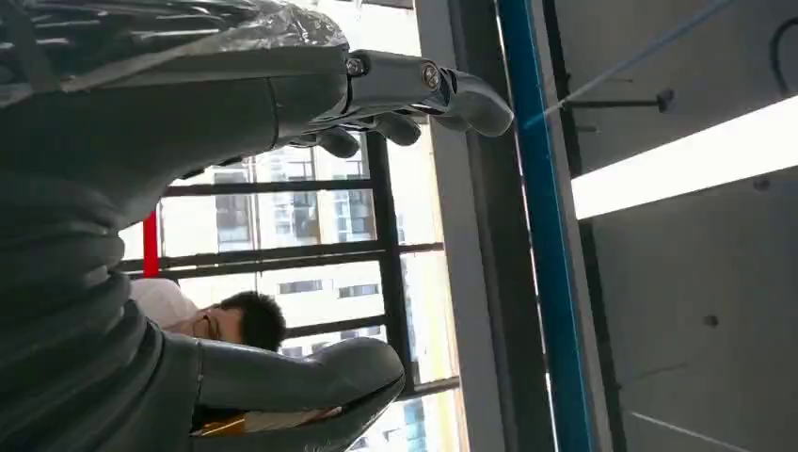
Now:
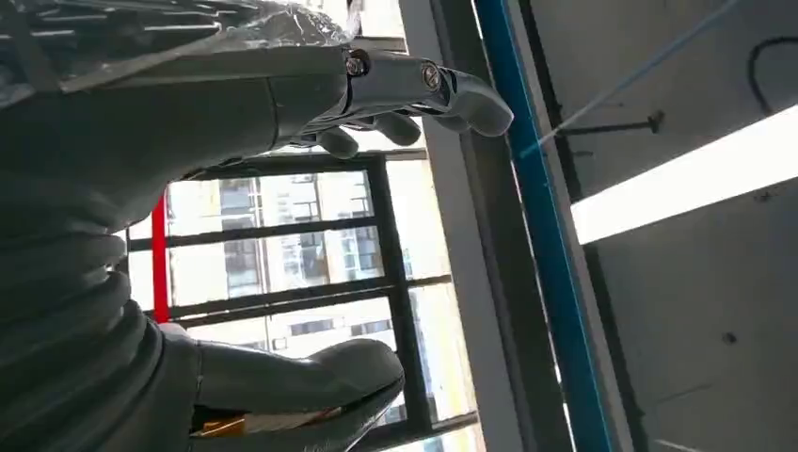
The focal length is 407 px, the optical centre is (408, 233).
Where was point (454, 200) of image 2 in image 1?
[453, 167]
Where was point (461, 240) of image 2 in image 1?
[456, 209]
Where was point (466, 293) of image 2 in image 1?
[457, 262]
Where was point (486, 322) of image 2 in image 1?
[476, 292]
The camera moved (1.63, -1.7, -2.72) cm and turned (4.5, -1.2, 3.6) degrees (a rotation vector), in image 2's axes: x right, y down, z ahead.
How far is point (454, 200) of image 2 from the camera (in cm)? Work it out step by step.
Match in image 1: (453, 167)
Lens distortion: small
With the camera's turn undone = (453, 167) rotated by (-4.5, 1.2, -3.6) degrees = (458, 196)
Parallax in x = 458 - 454 = 4 px, too small to triangulate
Depth ≈ 284.4 cm
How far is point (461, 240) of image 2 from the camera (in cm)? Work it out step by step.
Match in image 1: (456, 209)
Lens distortion: small
With the camera's turn undone = (456, 209) rotated by (-4.5, 1.2, -3.6) degrees = (464, 238)
Parallax in x = 464 - 461 = 3 px, too small to triangulate
Depth ≈ 280.4 cm
